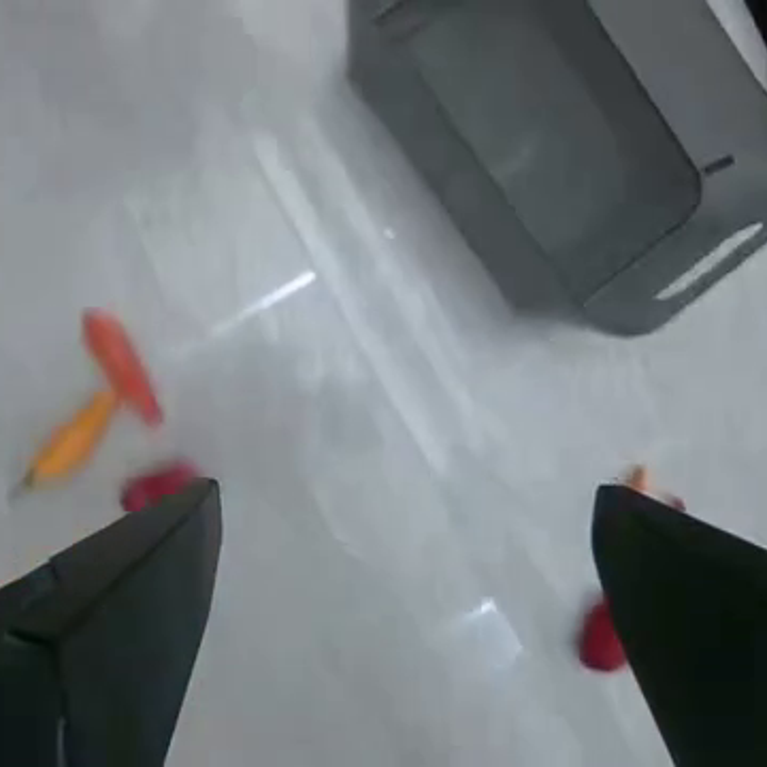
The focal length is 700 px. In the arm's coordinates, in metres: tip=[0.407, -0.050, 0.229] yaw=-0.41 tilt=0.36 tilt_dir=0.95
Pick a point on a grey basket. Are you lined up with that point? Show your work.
Grey basket: pixel (616, 162)
Where the gripper would land: (331, 423)
Gap right in the image ≈ 0.146 m
Gap up in the image ≈ 0.132 m
Image right, in the arm's axes = (cos(yaw), sin(yaw)) = (cos(-0.41), sin(-0.41)) = (0.917, -0.399)
Image up, in the arm's axes = (-sin(yaw), cos(yaw)) = (0.399, 0.917)
Move = gap right · image right + gap up · image up = 0.146 · (0.917, -0.399) + 0.132 · (0.399, 0.917) = (0.187, 0.063) m
Target = tip + move = (0.407, -0.050) + (0.187, 0.063) = (0.594, 0.013) m
Distance to move = √(0.187² + 0.063²) = 0.197 m
Lined up (within 0.02 m)? 0.197 ≥ 0.02, so no
